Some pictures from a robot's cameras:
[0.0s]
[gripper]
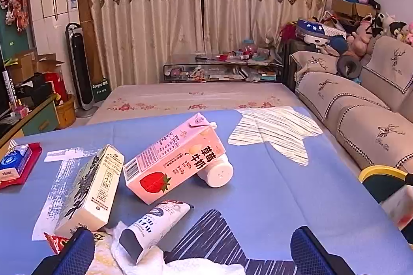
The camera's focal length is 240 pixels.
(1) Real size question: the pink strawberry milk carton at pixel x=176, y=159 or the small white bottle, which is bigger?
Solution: the pink strawberry milk carton
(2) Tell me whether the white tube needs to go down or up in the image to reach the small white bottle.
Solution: up
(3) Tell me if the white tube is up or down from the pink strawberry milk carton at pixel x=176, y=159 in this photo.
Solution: down
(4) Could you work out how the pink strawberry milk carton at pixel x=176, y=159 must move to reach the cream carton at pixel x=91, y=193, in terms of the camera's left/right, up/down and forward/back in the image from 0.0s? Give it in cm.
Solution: left: 8.6 centimetres / down: 3.5 centimetres / back: 4.8 centimetres
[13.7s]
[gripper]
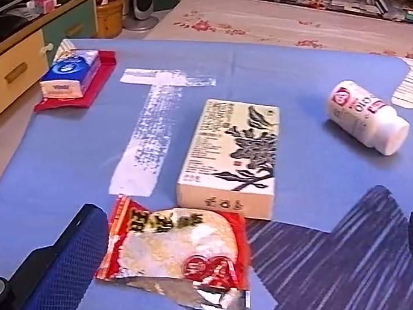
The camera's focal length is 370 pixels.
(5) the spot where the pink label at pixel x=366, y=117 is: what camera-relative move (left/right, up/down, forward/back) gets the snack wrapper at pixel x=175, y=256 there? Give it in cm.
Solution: right: 16.0 centimetres / up: 8.9 centimetres / forward: 11.9 centimetres
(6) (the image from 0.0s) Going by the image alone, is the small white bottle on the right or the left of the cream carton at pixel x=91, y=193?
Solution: right
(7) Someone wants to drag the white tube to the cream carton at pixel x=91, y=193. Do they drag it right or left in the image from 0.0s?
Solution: left
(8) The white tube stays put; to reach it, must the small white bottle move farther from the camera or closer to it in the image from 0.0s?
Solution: closer
